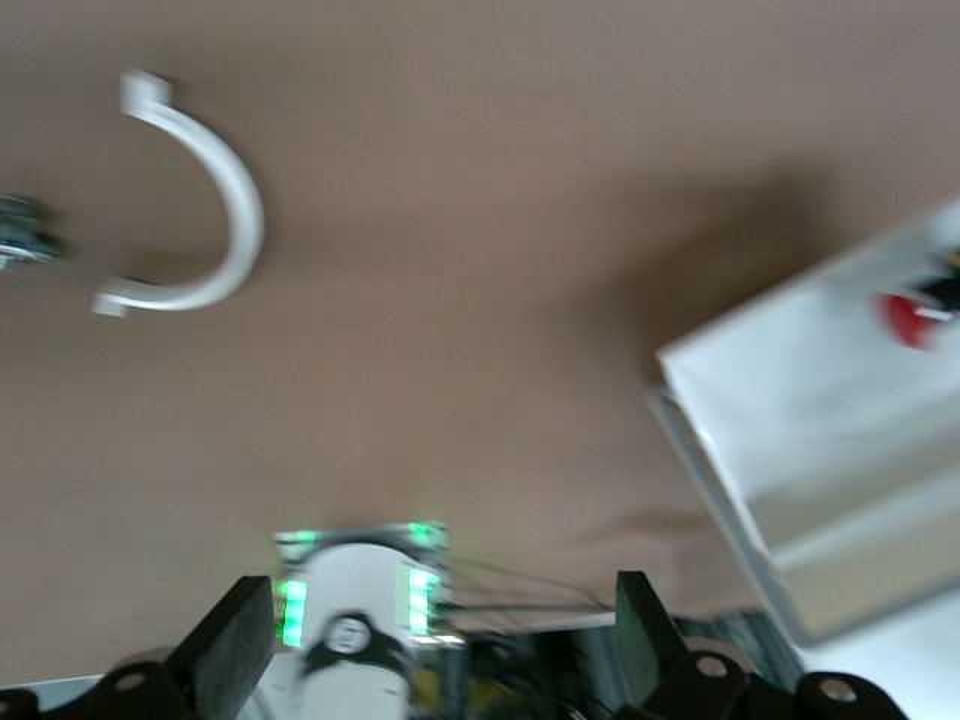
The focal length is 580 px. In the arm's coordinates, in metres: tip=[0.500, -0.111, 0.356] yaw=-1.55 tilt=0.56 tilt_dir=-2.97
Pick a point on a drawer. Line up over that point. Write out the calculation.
Drawer: pixel (810, 405)
Going straight down, the gripper lands at: (425, 171)
Gap right in the image ≈ 0.296 m
Gap up in the image ≈ -0.159 m
Image right, in the arm's axes = (cos(yaw), sin(yaw)) = (cos(-1.55), sin(-1.55)) = (0.021, -1.000)
Image up, in the arm's axes = (-sin(yaw), cos(yaw)) = (1.000, 0.021)
Move = gap right × image right + gap up × image up = 0.296 × (0.021, -1.000) + (-0.159) × (1.000, 0.021) = (-0.153, -0.299) m
New position = tip + move = (0.500, -0.111) + (-0.153, -0.299) = (0.347, -0.410) m
Length of the move = √((-0.153)² + (-0.299)²) = 0.336 m
Already lined up (within 0.02 m)? 0.336 ≥ 0.02, so no
